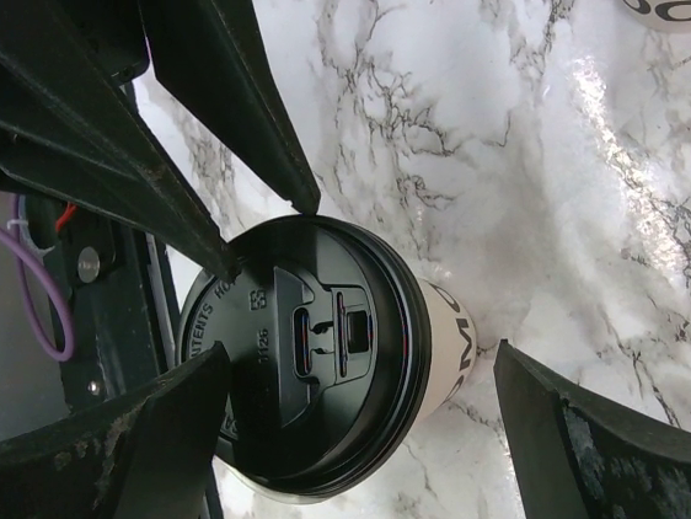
Looking down from my wrist, is the lid off to my left?
(1) Yes
(2) No
1
The gripper tips — how far from the cup at pixel (690,19)?
(1) 18.4 centimetres
(2) 9.0 centimetres
1
